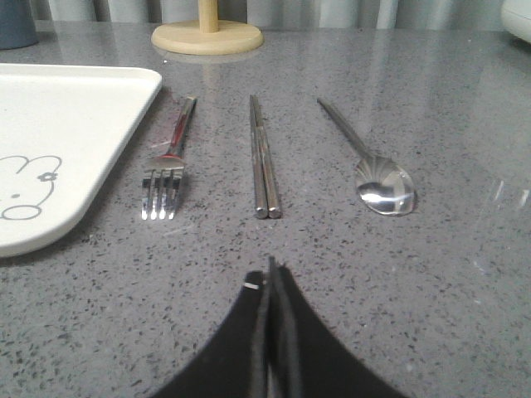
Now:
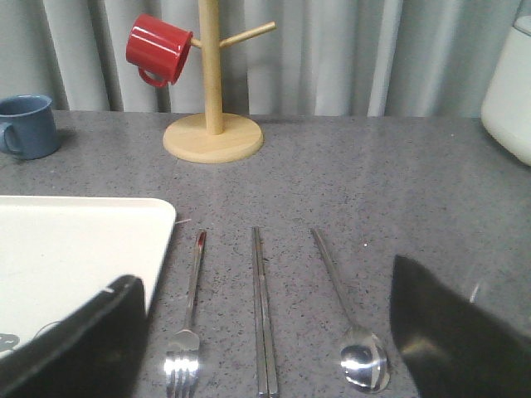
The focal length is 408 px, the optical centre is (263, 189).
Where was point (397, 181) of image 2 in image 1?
[412, 68]
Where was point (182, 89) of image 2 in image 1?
[175, 1]
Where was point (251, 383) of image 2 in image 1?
[247, 207]
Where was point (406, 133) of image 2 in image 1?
[420, 39]
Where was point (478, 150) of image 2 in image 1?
[499, 50]
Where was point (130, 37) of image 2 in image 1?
out of view
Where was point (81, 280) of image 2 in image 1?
[48, 128]
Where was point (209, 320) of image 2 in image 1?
[198, 160]
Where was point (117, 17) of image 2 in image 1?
out of view
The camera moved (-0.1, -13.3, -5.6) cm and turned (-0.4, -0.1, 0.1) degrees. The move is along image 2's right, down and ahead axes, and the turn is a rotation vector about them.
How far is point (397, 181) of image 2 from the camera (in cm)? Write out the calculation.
In image 1: (412, 68)
Lens distortion: small
Without the rotation = (412, 68) rotated by (0.4, 0.1, -0.1) degrees = (413, 65)
Parallax in y = 65 − 181 = -116 px
Pixels from centre = 65 − 189 = -124 px
Depth = (focal length × move down − pixels from centre × move ahead) / parallax = (408 × (-13.3) − (-124) × (-5.6)) / (-116) = (-5426.4 − 694.4) / (-116) = -6120.8 / (-116) = 52.8 cm
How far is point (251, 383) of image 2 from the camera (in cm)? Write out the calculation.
In image 1: (247, 207)
Lens distortion: small
Without the rotation = (247, 207) rotated by (0.4, 0.1, -0.1) degrees = (248, 204)
Parallax in y = 204 − 383 = -179 px
Pixels from centre = 204 − 189 = 15 px
Depth = (focal length × move down − pixels from centre × move ahead) / parallax = (408 × (-13.3) − 15 × (-5.6)) / (-179) = (-5426.4 − (-84)) / (-179) = -5342.4 / (-179) = 29.8 cm
